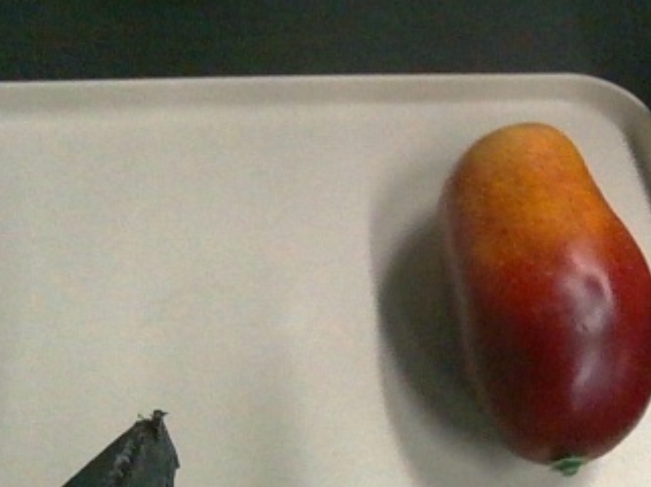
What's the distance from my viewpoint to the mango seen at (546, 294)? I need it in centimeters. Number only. 22.1
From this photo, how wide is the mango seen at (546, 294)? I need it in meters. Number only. 0.057
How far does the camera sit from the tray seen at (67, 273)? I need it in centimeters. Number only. 27.8
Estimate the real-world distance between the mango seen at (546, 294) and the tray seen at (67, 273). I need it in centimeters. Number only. 16.6
